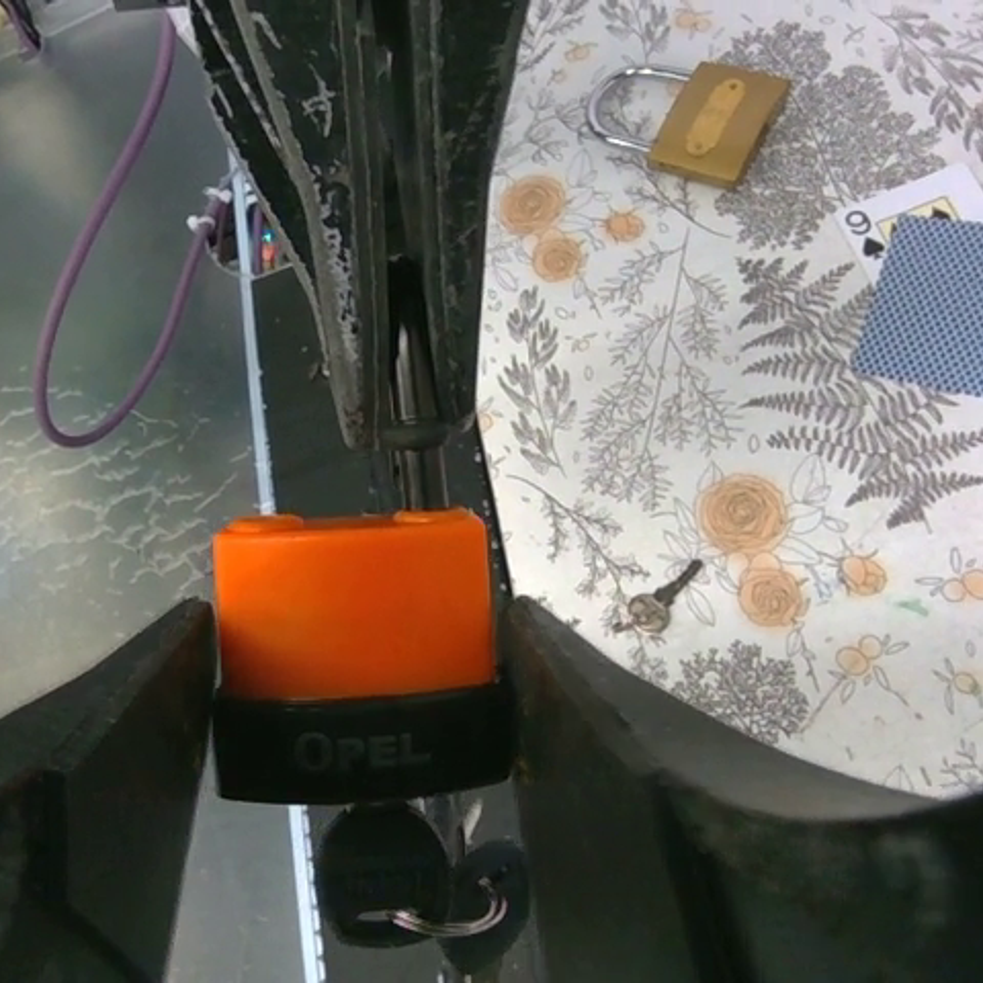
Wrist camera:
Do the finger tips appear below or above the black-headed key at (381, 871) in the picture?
Above
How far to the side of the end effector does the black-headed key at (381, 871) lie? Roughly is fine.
Right: 4 millimetres
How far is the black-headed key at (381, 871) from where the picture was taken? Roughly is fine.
130 millimetres
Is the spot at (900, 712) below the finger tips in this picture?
Yes
